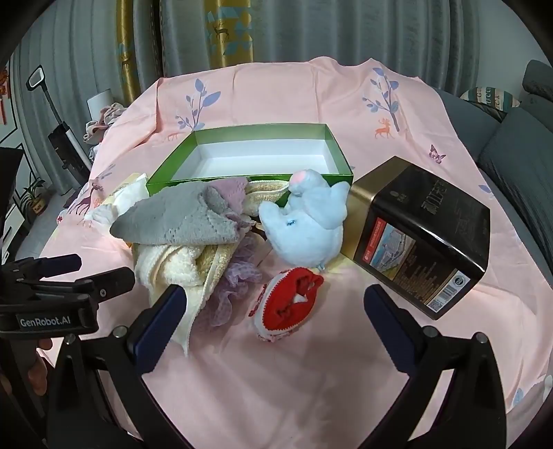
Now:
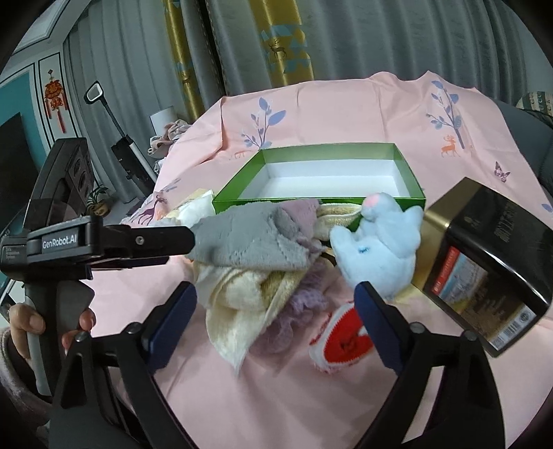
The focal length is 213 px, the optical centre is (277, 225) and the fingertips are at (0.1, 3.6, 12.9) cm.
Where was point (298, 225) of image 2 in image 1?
[228, 202]
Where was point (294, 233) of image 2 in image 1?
[224, 209]
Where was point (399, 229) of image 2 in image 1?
[325, 203]
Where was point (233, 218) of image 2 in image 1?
[166, 199]
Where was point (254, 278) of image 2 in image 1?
[189, 254]
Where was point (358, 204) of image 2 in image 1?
[285, 181]
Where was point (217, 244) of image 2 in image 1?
[152, 224]
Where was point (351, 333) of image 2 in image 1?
[286, 301]
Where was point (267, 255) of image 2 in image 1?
[199, 230]
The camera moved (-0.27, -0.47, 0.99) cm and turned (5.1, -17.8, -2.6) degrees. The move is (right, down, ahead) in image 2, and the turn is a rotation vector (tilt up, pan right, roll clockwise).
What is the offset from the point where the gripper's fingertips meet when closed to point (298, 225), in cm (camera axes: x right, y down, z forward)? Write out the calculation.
Match in image 1: (228, 202)
Lens distortion: small
Corrected for the turn = (228, 202) rotated by (-5.1, 17.8, 2.6) degrees = (296, 221)
Shift in y = 221 - 225 = -4 px, too small to triangulate
Depth ≈ 17.6 cm
Right of the camera = (x - centre x) × depth / focal length = (298 - 277) × 17.6 / 213 = 1.7 cm
Down from the camera = (y - centre y) × depth / focal length = (225 - 225) × 17.6 / 213 = 0.0 cm
Offset = (right, down, depth) - fingertips = (1.7, 0.0, 17.6) - (0.1, 3.6, 12.9) = (1.6, -3.6, 4.7) cm
Between the fingers? no
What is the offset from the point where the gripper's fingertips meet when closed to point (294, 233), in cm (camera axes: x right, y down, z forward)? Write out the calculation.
Match in image 1: (224, 209)
Lens distortion: small
Corrected for the turn = (224, 209) rotated by (-5.1, 17.8, 2.6) degrees = (292, 227)
Shift in y = 227 - 233 = -6 px, too small to triangulate
Depth ≈ 16.5 cm
Right of the camera = (x - centre x) × depth / focal length = (294 - 277) × 16.5 / 213 = 1.3 cm
Down from the camera = (y - centre y) × depth / focal length = (233 - 225) × 16.5 / 213 = 0.6 cm
Offset = (right, down, depth) - fingertips = (1.3, 0.6, 16.5) - (0.1, 3.6, 12.9) = (1.2, -3.0, 3.6) cm
Between the fingers? no
